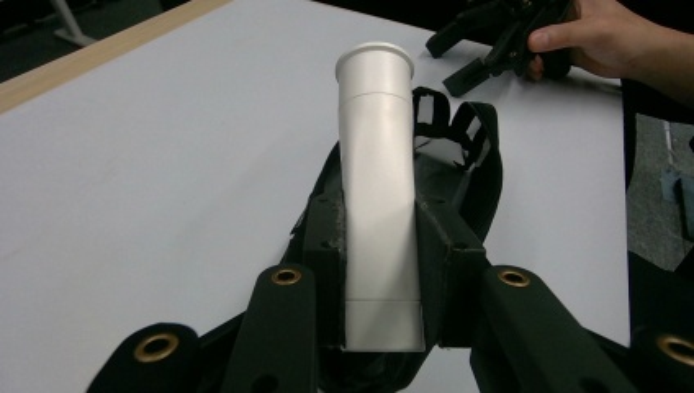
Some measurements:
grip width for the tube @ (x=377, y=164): 20 mm
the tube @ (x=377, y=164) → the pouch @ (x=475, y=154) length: 185 mm
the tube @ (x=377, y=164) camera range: 106 mm
